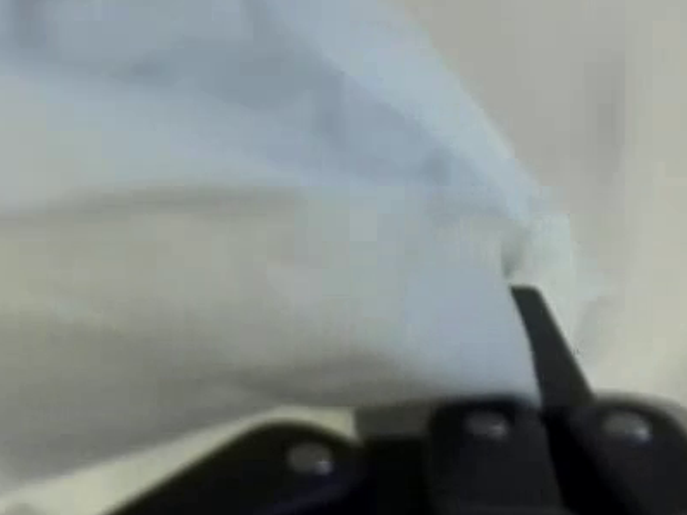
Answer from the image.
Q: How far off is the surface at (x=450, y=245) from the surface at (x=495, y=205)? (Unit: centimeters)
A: 0.7 centimeters
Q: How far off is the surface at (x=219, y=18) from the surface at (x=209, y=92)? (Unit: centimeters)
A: 0.8 centimeters
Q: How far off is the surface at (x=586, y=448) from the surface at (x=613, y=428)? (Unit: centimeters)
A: 0.5 centimeters
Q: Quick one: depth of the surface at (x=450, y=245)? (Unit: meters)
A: 0.140 meters
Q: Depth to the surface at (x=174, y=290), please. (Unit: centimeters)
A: 13.3 centimeters
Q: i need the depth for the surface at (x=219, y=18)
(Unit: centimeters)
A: 13.4 centimeters
